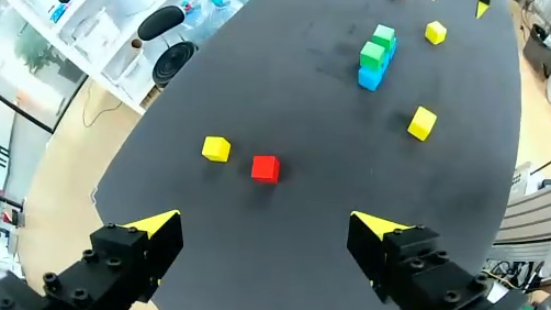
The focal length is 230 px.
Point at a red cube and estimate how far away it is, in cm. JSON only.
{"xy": [267, 166], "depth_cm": 30.4}
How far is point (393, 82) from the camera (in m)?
0.33
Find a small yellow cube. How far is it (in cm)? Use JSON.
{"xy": [435, 34], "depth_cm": 31.3}
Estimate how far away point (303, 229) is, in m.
0.28
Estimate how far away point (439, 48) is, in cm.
32.3
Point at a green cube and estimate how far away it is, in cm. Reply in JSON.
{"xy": [371, 53], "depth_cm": 29.5}
